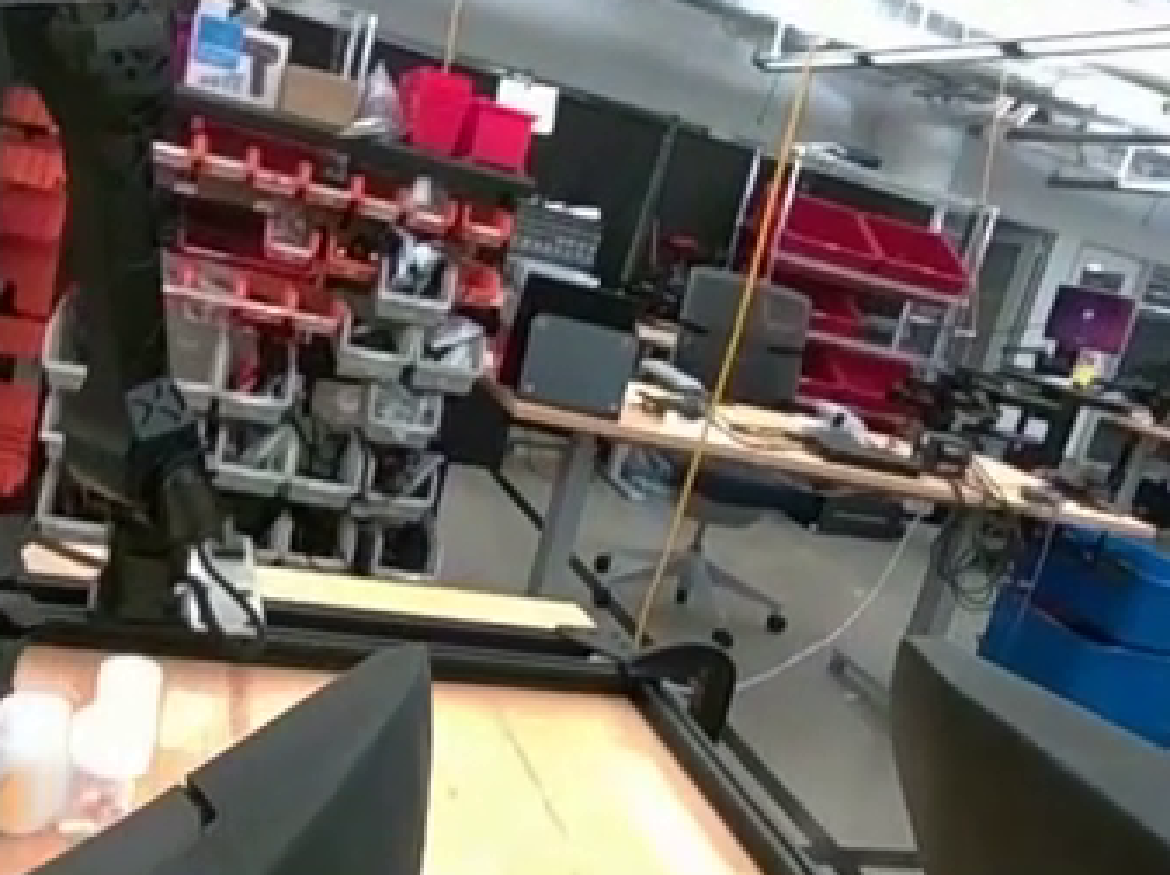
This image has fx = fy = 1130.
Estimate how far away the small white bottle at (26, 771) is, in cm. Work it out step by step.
Actual span ~ 6.7 cm
Edges: (24, 835), (30, 693)
Apparent span = sqrt((30 - 24)**2 + (835 - 693)**2) = 142 px
Distance = focal length * actual span / apparent span = 1130 * 6.7 / 142 = 53.3 cm
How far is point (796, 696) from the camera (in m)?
3.346
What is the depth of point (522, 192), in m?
2.393
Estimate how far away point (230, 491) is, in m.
2.392
